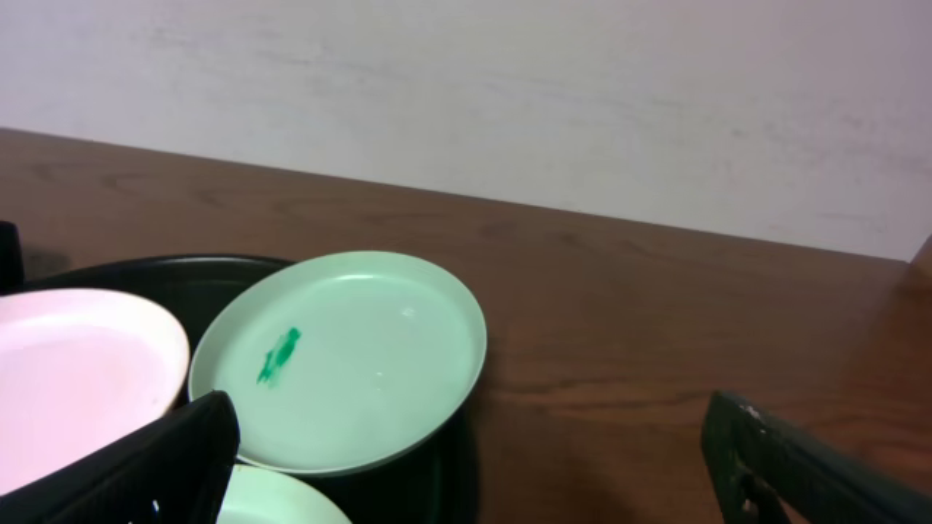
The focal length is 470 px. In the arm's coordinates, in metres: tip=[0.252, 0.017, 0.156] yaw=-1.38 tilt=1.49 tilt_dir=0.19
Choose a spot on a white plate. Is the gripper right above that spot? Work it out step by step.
White plate: at (73, 380)
Where the gripper would land: below the picture
Error right in the picture ≈ -0.225 m
Error up in the picture ≈ 0.143 m
Picture right, in the arm's axes = (cos(yaw), sin(yaw)) = (cos(-1.38), sin(-1.38)) = (0.190, -0.982)
Picture up, in the arm's axes = (-sin(yaw), cos(yaw)) = (0.982, 0.190)
Move = error right × picture right + error up × picture up = -0.225 × (0.190, -0.982) + 0.143 × (0.982, 0.190) = (0.098, 0.248) m
Goal = tip + move = (0.252, 0.017) + (0.098, 0.248) = (0.350, 0.265) m
Distance to move = √(0.098² + 0.248²) = 0.267 m
Lined up (within 0.02 m)? 0.267 ≥ 0.02, so no
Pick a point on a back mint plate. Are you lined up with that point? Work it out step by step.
Back mint plate: at (342, 361)
Where the gripper would land: below the picture
Error right in the picture ≈ -0.068 m
Error up in the picture ≈ 0.173 m
Picture right, in the arm's axes = (cos(yaw), sin(yaw)) = (cos(-1.38), sin(-1.38)) = (0.190, -0.982)
Picture up, in the arm's axes = (-sin(yaw), cos(yaw)) = (0.982, 0.190)
Move = error right × picture right + error up × picture up = -0.068 × (0.190, -0.982) + 0.173 × (0.982, 0.190) = (0.157, 0.100) m
Goal = tip + move = (0.252, 0.017) + (0.157, 0.100) = (0.409, 0.117) m
Distance to move = √(0.157² + 0.100²) = 0.186 m
Lined up (within 0.02 m)? 0.186 ≥ 0.02, so no
